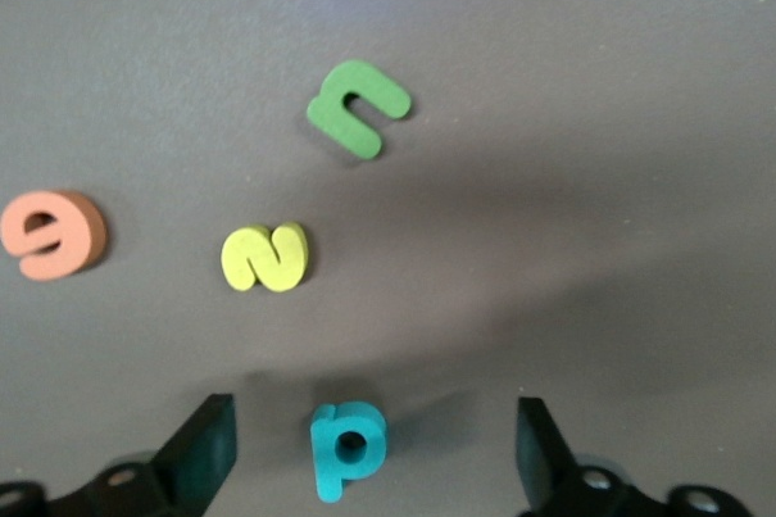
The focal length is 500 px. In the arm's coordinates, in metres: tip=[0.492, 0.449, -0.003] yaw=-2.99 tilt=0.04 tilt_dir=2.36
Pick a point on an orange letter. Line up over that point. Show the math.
Orange letter: pixel (49, 227)
Where the gripper would land: (381, 409)
Offset right in the picture ~ -0.096 m
Offset up in the picture ~ 0.064 m
Picture right, in the arm's axes = (cos(yaw), sin(yaw)) = (cos(-2.99), sin(-2.99)) = (-0.989, -0.151)
Picture up, in the arm's axes = (-sin(yaw), cos(yaw)) = (0.151, -0.989)
Move = offset right * picture right + offset up * picture up = -0.096 * (-0.989, -0.151) + 0.064 * (0.151, -0.989) = (0.105, -0.049) m
New position = tip + move = (0.492, 0.449) + (0.105, -0.049) = (0.597, 0.400) m
Distance to move = sqrt(0.105**2 + (-0.049)**2) = 0.116 m
Lined up already (within 0.02 m)? 0.116 >= 0.02, so no
